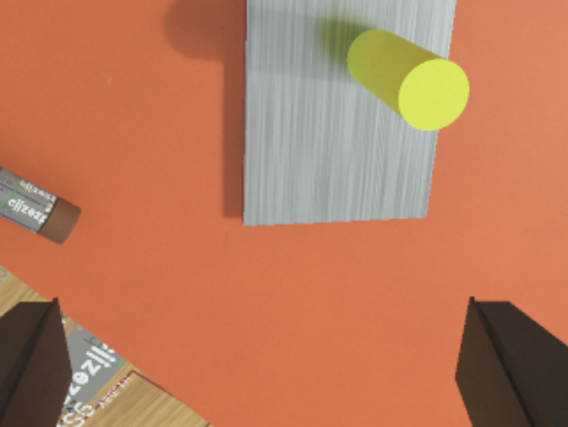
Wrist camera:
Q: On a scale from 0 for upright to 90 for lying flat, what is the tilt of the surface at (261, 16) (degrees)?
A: 90
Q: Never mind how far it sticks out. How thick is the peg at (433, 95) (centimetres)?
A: 2
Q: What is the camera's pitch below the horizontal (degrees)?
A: 62
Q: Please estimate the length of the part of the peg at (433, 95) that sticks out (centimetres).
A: 6
